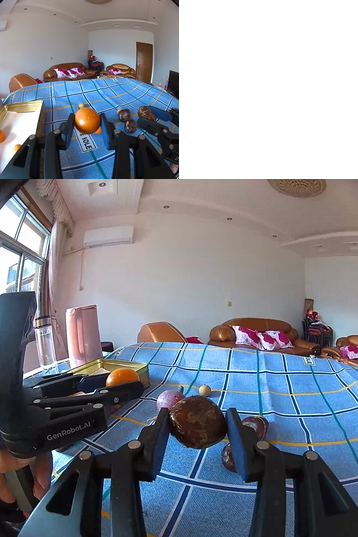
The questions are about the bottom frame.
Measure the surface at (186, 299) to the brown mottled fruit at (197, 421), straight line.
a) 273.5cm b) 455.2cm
a

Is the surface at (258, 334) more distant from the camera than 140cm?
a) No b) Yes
b

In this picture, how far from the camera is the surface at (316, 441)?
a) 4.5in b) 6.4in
b

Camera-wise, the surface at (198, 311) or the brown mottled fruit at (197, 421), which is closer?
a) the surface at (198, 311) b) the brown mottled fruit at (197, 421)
b

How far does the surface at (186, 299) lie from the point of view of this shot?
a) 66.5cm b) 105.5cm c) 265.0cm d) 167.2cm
c

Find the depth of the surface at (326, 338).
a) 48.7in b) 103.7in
b

